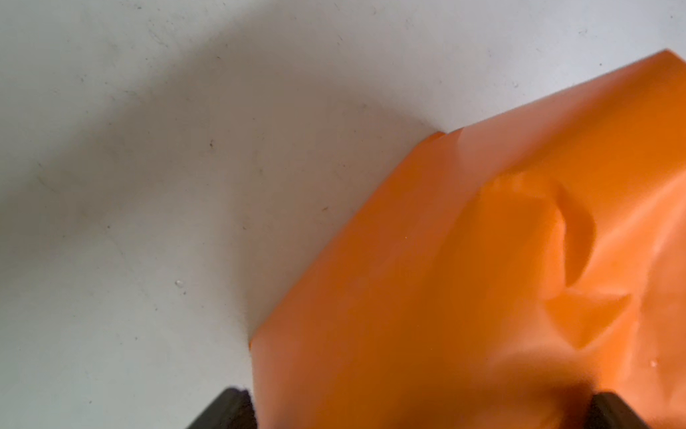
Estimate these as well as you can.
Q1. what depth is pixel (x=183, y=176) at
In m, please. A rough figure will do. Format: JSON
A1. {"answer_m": 0.20}

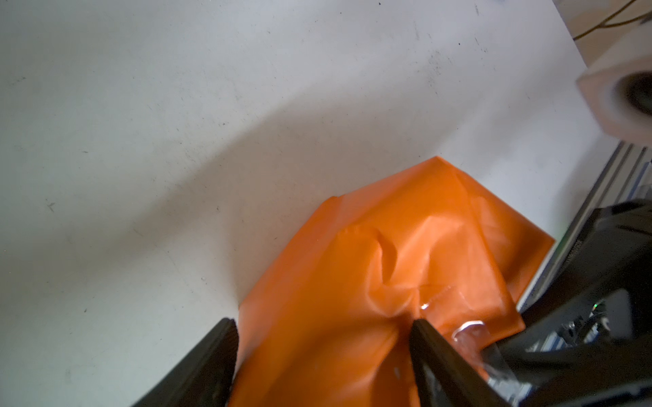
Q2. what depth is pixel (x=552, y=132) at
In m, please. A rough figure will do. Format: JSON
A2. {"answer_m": 0.34}

